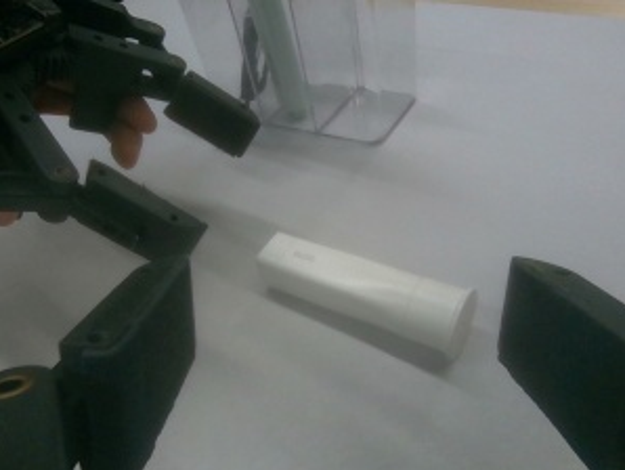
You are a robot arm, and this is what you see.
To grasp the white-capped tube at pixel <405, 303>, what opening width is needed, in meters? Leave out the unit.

0.023

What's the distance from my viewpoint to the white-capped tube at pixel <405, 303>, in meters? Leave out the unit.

0.163

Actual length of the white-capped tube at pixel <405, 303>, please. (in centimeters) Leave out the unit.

8.9

